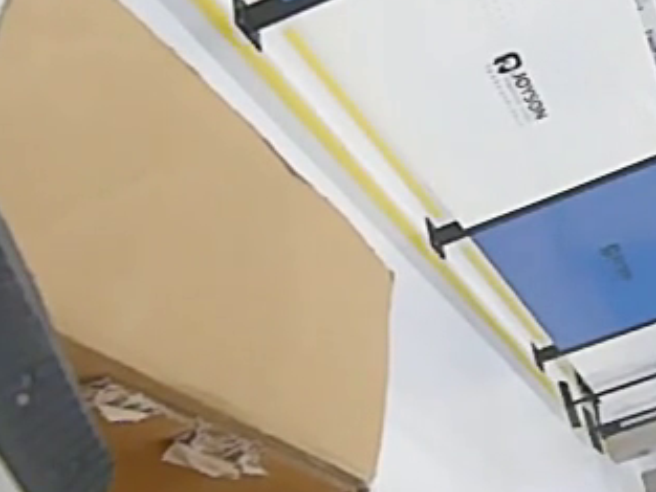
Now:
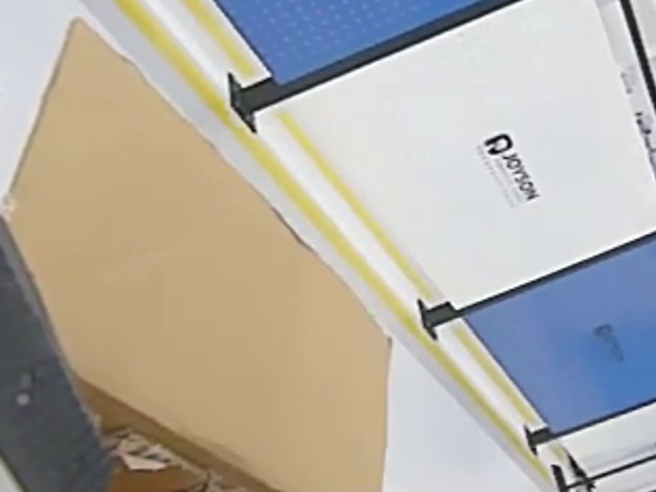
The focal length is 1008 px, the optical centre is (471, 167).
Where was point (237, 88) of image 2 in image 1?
[241, 5]
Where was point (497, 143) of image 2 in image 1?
[506, 62]
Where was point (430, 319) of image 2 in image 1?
[438, 237]
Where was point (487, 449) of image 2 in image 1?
[493, 364]
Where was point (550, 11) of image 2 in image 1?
out of view
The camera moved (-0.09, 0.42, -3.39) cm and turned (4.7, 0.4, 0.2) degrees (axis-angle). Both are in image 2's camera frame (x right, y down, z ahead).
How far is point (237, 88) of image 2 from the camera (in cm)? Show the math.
In image 1: (241, 5)
Lens distortion: small
With the camera's turn undone = (241, 5) rotated by (-4.7, -0.4, -0.2) degrees = (235, 90)
Shift in x = 235 - 237 = -2 px, too small to triangulate
Estimated depth ≈ 277.7 cm
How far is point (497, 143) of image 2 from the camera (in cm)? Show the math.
In image 1: (506, 62)
Lens distortion: small
With the camera's turn undone = (506, 62) rotated by (-4.7, -0.4, -0.2) degrees = (499, 145)
Shift in x = 499 - 497 = 2 px, too small to triangulate
Estimated depth ≈ 316.5 cm
